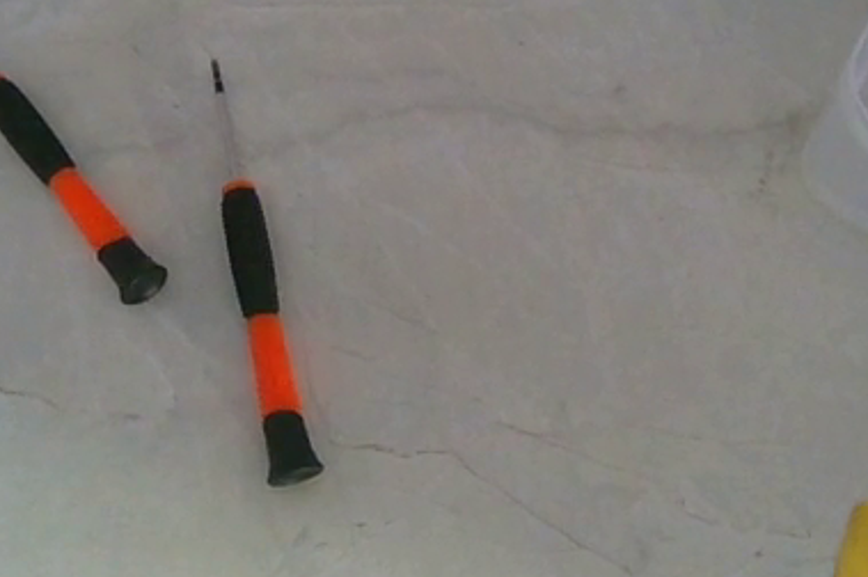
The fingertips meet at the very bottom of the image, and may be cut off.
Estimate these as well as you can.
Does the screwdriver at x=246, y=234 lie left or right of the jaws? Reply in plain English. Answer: For alignment with the screwdriver at x=246, y=234, the direction of travel is left.
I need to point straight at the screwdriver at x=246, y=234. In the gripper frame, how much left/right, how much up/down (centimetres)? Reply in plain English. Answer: To line the gripper up with the screwdriver at x=246, y=234 in its own frame, it should move 4.7 centimetres to the left and 5.4 centimetres down.
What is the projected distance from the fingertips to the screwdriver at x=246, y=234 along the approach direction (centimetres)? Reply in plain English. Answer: Measured along the approach axis, the fingertips are short of the screwdriver at x=246, y=234 by 17.7 centimetres.
